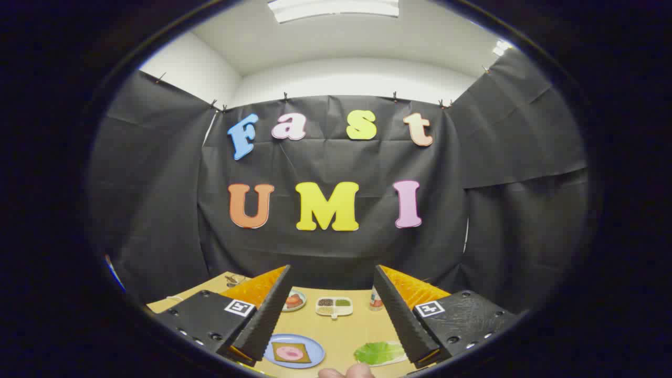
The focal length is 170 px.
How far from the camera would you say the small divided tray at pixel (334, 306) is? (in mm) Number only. 555
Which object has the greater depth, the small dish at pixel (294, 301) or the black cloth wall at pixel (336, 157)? black cloth wall
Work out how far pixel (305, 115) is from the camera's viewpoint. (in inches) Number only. 38.0
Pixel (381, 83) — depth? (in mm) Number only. 1067
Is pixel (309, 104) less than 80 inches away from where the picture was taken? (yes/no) yes
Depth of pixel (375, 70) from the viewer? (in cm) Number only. 111.0
